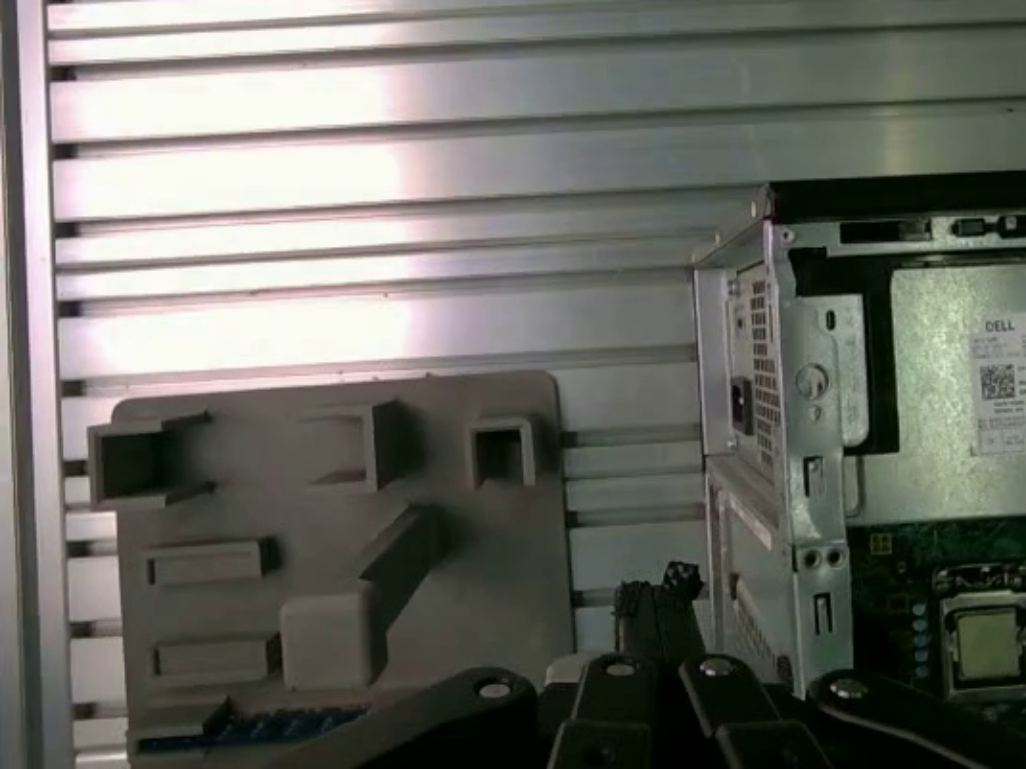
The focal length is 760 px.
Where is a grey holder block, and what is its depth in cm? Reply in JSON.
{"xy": [137, 476], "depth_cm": 35.3}
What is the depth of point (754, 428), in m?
0.321
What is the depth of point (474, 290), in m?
0.382
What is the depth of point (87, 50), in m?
0.382
